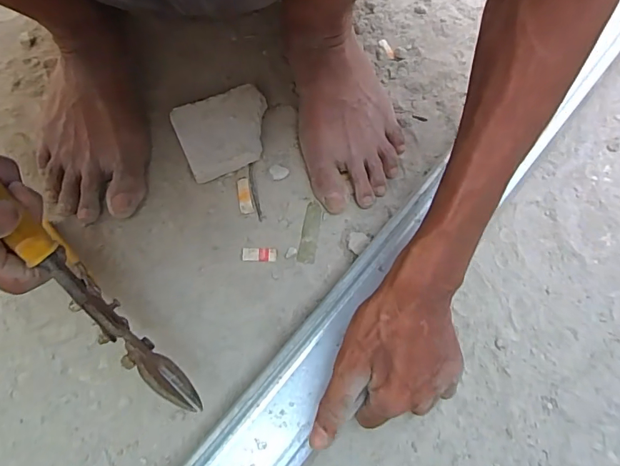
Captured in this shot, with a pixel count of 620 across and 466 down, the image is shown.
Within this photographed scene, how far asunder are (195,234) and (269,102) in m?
0.153

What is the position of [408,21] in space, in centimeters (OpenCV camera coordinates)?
(10.8, -23.2, 49.3)

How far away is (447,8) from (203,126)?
304mm

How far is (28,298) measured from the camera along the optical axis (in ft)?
1.292

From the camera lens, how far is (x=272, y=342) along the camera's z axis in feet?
1.284

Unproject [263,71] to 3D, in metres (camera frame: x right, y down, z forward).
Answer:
(-0.048, -0.168, 0.467)

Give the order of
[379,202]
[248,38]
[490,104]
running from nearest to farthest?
[490,104] < [379,202] < [248,38]

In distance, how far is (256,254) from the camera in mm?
411

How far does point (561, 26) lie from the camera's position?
0.849 feet

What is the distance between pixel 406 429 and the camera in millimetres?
373

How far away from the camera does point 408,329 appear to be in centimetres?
30.7

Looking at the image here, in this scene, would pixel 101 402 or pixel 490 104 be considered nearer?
pixel 490 104

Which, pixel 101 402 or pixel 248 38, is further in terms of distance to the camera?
pixel 248 38

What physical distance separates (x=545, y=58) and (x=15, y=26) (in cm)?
50.2

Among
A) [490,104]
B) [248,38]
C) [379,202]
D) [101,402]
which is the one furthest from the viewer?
[248,38]

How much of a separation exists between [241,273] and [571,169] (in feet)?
1.117

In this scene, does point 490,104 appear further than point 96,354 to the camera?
No

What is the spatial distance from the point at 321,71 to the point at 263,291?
20.2 cm

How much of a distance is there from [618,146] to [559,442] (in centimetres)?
29.5

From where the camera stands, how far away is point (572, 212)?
0.435m

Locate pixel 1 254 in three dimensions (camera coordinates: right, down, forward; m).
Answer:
(-0.187, 0.013, 0.272)

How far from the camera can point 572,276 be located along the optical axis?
0.414 meters

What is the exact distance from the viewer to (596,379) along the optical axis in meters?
0.388
